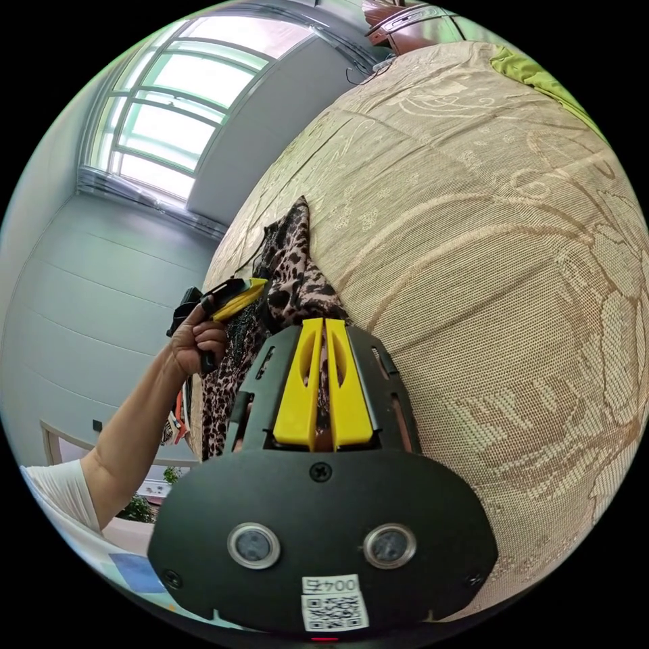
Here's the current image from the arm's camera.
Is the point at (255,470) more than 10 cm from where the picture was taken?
No.

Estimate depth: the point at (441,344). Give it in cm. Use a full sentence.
The photo places the point at (441,344) at a depth of 12.3 cm.

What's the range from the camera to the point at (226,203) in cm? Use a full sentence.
Looking through the camera, the point at (226,203) is about 180.2 cm away.

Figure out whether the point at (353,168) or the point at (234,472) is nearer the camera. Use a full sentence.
Measured from the camera, the closer of the point at (234,472) and the point at (353,168) is the point at (234,472).

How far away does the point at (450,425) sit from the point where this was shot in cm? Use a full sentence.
The point at (450,425) sits 10.1 cm from the camera.

